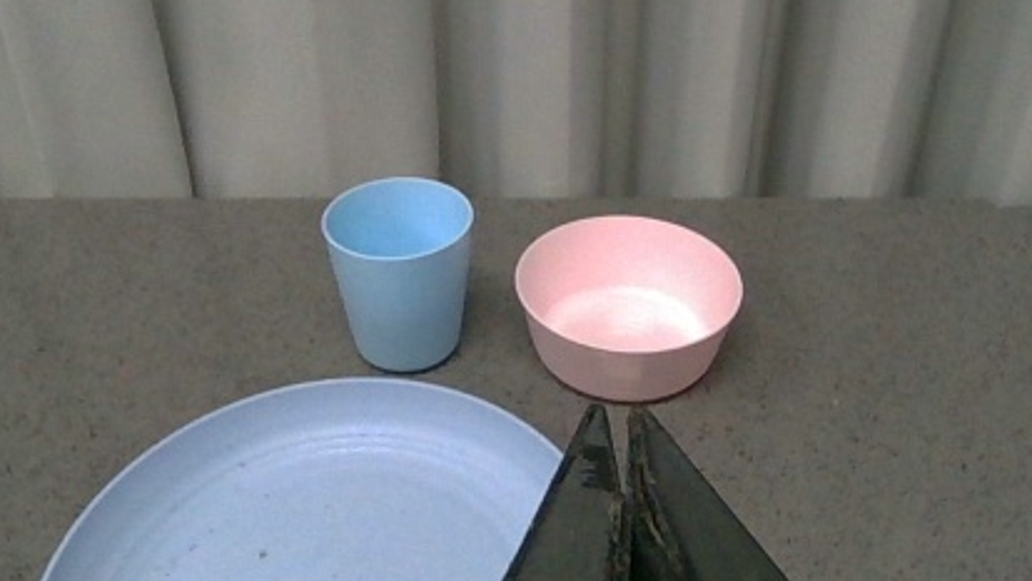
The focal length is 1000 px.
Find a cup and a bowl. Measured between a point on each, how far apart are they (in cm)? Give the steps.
Cup: at (395, 233), depth ≈ 54.8 cm
Bowl: at (626, 295), depth ≈ 57.8 cm
Gap in the image plane ≈ 13.6 cm
Depth gap = 57.8 − 54.8 = 3.0 cm
Total distance = √(gap in the image plane² + depth gap²) = √(13.6² + 3.0²) = 13.9 cm
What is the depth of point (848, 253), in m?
0.630
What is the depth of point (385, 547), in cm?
42.1
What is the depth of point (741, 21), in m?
0.626
